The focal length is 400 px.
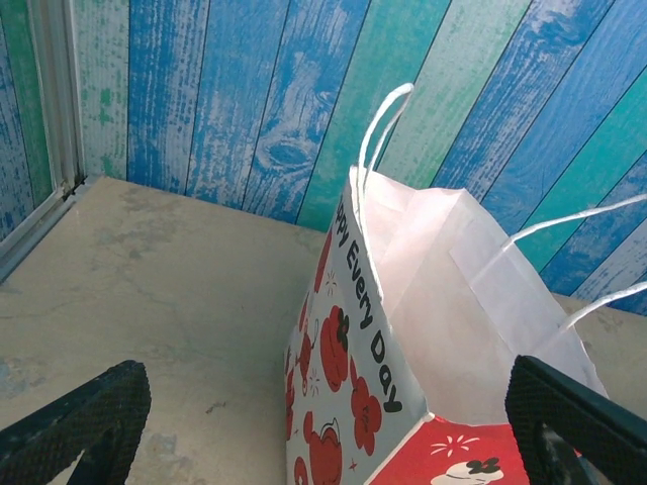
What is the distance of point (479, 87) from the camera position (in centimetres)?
54.8

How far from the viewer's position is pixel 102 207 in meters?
0.561

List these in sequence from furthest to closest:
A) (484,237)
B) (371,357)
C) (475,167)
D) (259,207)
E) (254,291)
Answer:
(259,207) > (475,167) > (254,291) > (484,237) > (371,357)

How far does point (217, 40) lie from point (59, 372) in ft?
1.413

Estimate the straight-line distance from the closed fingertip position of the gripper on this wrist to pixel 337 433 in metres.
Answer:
0.176

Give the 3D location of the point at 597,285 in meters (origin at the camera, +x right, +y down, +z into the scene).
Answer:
(0.538, 0.084, 0.770)

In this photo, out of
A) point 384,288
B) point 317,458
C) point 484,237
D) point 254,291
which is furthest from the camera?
point 254,291

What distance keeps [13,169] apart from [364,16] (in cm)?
49.2

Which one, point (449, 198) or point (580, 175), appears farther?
point (580, 175)

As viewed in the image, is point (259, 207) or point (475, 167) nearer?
point (475, 167)

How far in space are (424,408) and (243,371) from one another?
0.315m

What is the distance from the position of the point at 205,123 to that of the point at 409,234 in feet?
1.263

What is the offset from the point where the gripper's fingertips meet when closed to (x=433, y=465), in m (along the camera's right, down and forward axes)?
(0.055, 0.081, 0.106)

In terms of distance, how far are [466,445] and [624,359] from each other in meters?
0.664

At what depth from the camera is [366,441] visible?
8.21 inches

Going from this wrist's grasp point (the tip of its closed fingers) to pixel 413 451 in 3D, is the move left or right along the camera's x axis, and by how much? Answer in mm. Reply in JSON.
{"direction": "right", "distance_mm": 42}

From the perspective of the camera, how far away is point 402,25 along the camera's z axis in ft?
1.650

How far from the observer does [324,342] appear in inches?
11.57

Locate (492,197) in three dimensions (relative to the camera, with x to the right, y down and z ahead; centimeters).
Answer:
(27.9, -7.6, 65.6)

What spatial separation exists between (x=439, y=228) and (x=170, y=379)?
31.0 cm

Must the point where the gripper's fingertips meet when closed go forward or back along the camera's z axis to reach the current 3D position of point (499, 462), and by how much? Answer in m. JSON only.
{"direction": "forward", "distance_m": 0.108}

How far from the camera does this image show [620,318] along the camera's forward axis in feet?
2.504

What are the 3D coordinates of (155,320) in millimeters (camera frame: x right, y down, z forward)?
(-196, 90, 454)

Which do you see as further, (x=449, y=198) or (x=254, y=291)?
(x=254, y=291)

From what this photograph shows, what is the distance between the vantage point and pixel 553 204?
26.06 inches

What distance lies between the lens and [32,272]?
45.1cm

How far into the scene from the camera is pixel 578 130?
1.911ft
